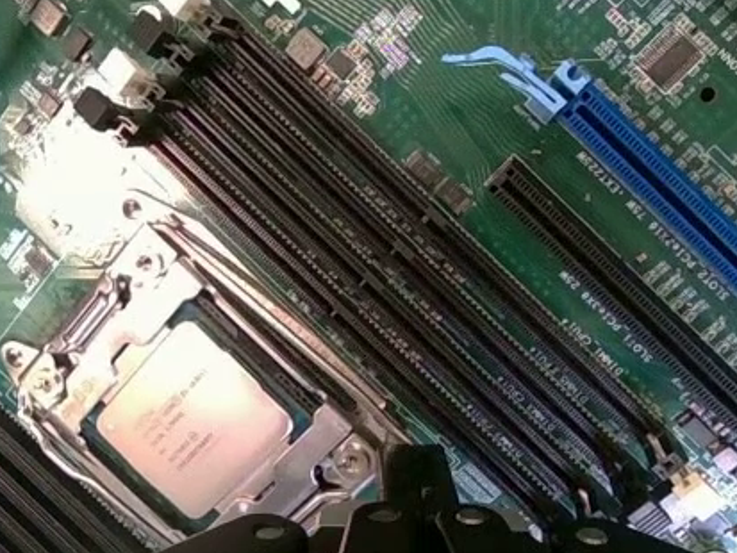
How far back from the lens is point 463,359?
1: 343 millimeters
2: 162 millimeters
2
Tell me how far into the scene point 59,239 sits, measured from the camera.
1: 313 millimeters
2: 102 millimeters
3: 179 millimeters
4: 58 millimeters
3
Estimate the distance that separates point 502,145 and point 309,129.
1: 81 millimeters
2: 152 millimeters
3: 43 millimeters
3
